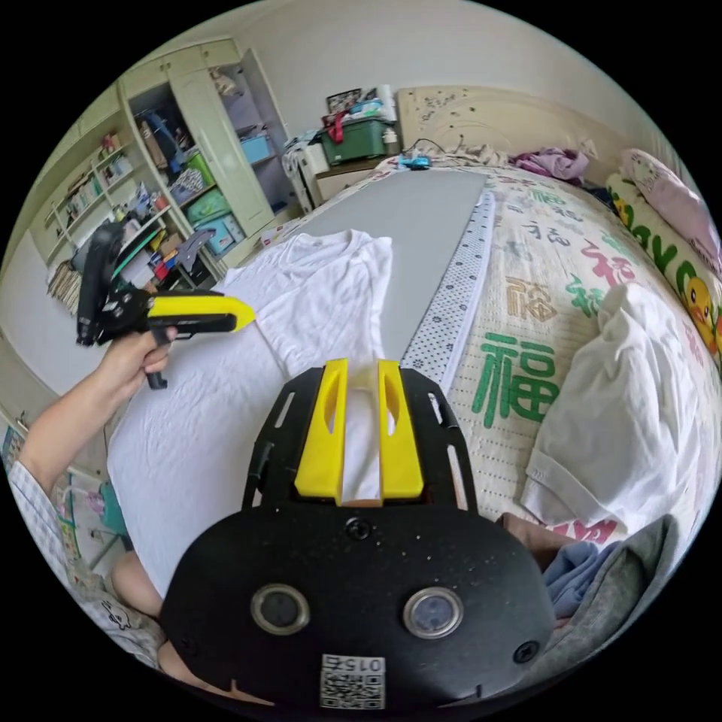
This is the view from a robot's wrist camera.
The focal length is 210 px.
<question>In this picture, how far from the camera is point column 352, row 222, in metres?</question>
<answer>0.553 m</answer>
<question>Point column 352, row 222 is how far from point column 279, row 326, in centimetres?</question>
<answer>43.0 cm</answer>
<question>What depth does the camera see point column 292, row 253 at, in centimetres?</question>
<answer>51.2 cm</answer>
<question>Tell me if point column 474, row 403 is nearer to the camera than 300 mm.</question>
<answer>yes</answer>
